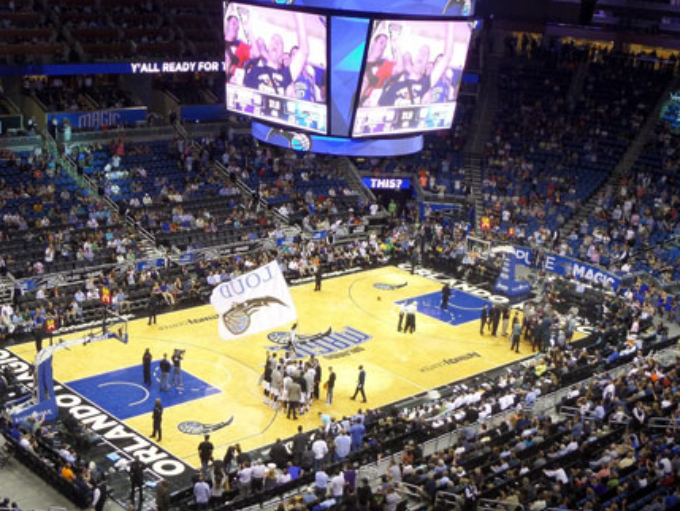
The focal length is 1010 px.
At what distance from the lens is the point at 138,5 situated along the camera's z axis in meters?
52.3

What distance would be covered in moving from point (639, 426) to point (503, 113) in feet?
110

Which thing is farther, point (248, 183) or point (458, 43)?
point (248, 183)

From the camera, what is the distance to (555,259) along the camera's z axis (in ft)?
142

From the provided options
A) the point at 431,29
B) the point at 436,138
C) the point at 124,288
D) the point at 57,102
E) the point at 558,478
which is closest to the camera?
the point at 558,478

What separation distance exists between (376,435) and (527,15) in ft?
128

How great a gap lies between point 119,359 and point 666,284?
22723mm

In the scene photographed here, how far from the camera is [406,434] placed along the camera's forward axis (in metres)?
26.8

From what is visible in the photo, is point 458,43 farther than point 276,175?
No

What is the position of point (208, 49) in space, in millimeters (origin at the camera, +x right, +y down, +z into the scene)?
(-6864, -10716, 52106)

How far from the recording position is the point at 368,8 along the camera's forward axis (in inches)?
1073

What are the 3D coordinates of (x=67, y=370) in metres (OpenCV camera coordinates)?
(-8.63, 3.64, 31.51)

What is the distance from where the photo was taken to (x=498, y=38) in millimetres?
62799

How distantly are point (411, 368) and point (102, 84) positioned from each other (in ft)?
83.9

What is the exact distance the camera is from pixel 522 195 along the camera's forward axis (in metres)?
51.7

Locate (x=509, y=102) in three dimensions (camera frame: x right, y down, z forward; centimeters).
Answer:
(974, -880, 5822)

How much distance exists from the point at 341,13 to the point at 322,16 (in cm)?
59

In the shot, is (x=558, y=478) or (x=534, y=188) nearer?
(x=558, y=478)

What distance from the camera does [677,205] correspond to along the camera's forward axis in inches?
1905

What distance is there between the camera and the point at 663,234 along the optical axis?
153ft

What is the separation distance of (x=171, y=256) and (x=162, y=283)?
2784 mm

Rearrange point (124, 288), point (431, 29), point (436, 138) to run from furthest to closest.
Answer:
1. point (436, 138)
2. point (124, 288)
3. point (431, 29)

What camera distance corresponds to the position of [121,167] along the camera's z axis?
45.4 m
